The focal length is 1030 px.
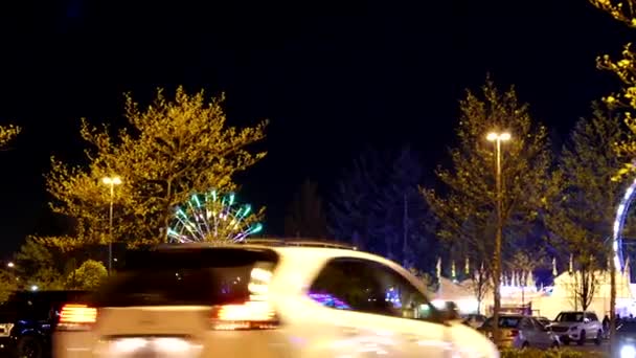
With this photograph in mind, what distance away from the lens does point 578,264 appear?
3956 cm

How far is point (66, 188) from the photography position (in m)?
36.0

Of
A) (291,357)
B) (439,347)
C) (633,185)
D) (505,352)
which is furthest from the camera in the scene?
(633,185)

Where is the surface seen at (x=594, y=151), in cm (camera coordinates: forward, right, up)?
(3506, 940, 94)

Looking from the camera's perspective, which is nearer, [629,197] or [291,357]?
[291,357]

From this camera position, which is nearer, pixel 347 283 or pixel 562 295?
pixel 347 283

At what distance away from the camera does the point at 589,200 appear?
114 ft

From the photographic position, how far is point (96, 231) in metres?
37.9

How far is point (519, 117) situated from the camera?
31531 millimetres

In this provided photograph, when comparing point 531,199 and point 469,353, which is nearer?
point 469,353

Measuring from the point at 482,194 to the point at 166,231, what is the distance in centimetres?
985

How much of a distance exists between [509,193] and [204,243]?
22.5 m

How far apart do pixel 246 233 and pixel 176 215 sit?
5607mm

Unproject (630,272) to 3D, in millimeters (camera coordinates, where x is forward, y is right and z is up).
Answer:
(57562, 17415, -5222)

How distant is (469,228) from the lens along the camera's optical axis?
39969 mm

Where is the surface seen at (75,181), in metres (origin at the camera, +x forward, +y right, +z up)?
(36.00, -8.45, -0.09)

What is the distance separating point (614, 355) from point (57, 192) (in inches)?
892

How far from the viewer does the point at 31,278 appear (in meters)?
54.5

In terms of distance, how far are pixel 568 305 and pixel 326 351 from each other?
5432 centimetres

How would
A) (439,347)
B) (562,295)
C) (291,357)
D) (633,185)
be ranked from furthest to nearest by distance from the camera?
(562,295)
(633,185)
(439,347)
(291,357)

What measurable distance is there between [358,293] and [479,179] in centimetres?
2279

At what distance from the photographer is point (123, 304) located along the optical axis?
27.2 ft

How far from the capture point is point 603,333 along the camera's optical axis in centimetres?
4638
